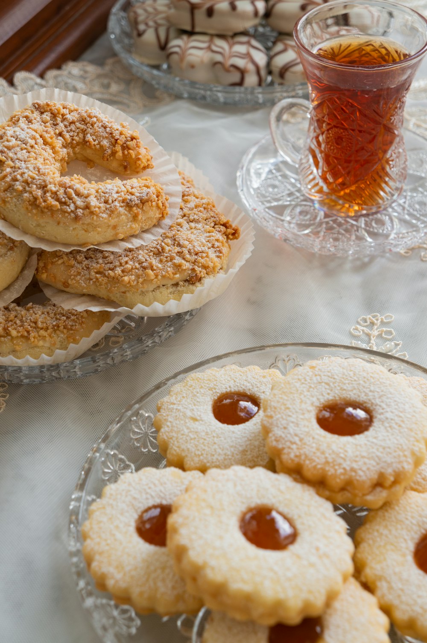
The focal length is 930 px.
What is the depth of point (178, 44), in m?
0.544
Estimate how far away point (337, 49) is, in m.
0.448
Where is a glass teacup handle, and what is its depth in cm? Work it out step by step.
Pixel: (286, 128)
Opposite edges: (287, 160), (290, 98)
Apparent size = √((290 - 287)² + (160 - 98)²) = 62 px
Actual size ≈ 3.3 cm
Depth = focal length · actual size / apparent size = 930 · 3.3 / 62 = 49.5 cm
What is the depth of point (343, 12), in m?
0.460
